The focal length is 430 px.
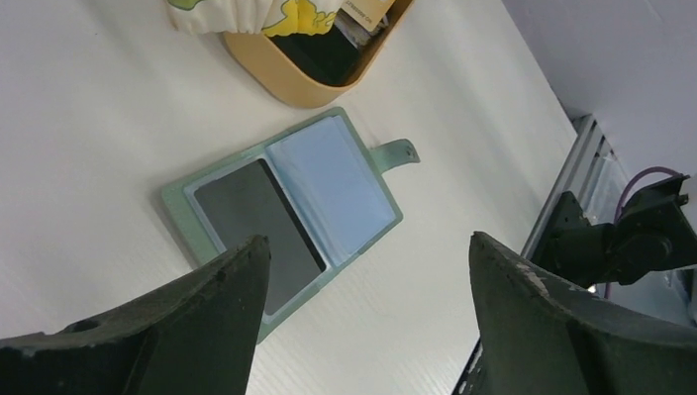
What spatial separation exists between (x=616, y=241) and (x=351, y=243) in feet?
0.879

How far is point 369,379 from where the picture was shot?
296 mm

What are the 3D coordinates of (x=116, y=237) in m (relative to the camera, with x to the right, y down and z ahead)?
(-0.120, 0.020, 0.227)

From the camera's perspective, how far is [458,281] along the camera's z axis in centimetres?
37.5

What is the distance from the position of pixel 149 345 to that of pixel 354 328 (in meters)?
0.240

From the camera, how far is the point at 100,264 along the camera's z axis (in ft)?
0.722

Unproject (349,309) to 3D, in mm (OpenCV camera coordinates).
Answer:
(1, 78, 300)

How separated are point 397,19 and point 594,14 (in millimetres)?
401

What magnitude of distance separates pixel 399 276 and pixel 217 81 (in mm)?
194

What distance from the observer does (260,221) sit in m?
0.268

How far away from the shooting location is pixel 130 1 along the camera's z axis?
0.262 m

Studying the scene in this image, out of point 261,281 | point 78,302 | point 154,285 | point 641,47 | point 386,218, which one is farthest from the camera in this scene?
point 641,47

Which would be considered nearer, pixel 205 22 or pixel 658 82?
pixel 205 22

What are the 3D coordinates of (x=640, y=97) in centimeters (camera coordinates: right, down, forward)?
(43.5, -14.9, 60.5)

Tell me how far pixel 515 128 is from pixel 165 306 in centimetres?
48.8

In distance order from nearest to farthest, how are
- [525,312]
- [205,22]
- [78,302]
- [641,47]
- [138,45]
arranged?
[525,312] → [205,22] → [78,302] → [138,45] → [641,47]

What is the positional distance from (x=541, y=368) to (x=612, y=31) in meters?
0.653

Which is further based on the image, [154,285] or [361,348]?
[361,348]

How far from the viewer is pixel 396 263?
33.7 centimetres

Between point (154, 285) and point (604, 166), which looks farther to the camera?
point (604, 166)

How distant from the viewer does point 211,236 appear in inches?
9.75

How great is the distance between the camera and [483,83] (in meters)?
0.483

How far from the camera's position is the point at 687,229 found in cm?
34.6
